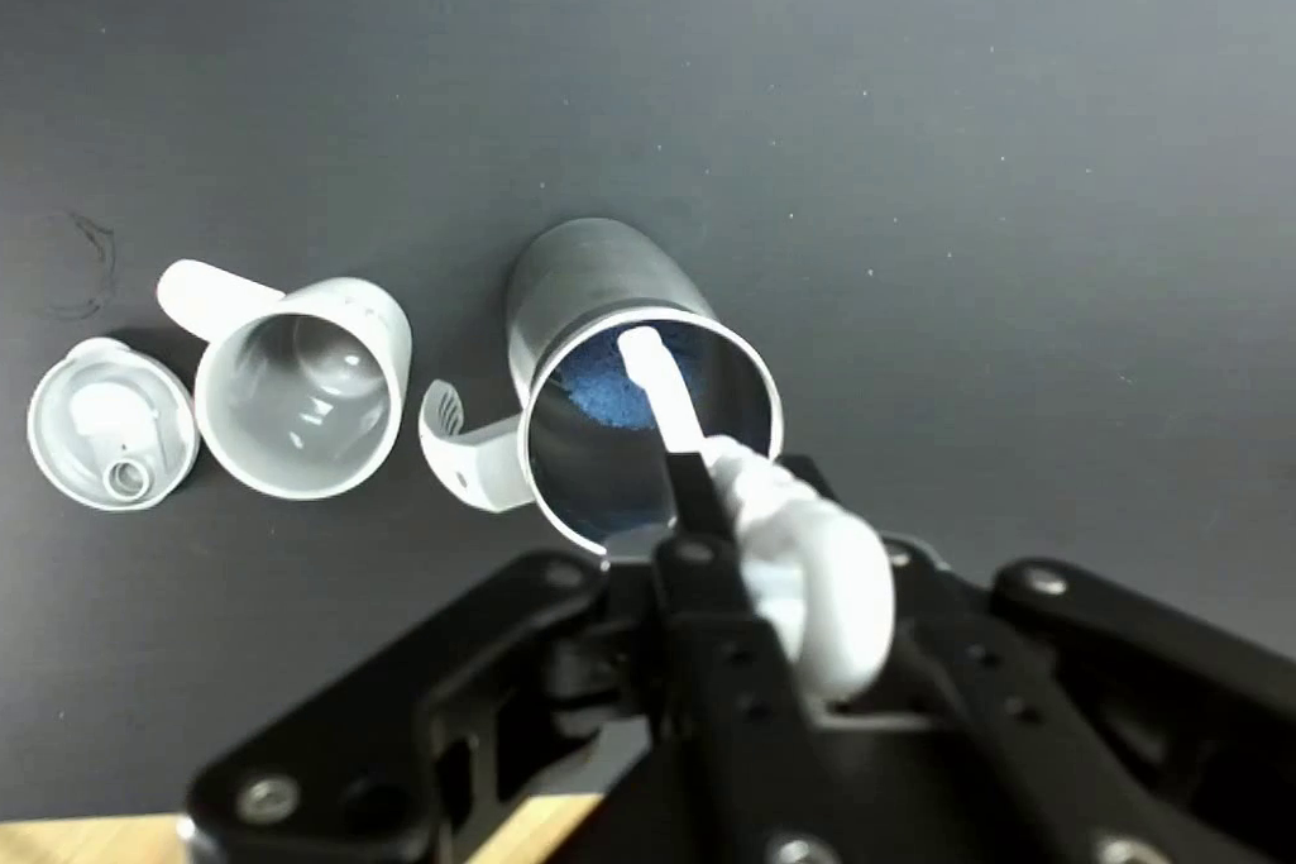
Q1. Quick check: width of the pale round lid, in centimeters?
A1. 9

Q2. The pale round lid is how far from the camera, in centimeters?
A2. 50

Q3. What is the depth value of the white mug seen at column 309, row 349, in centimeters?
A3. 50

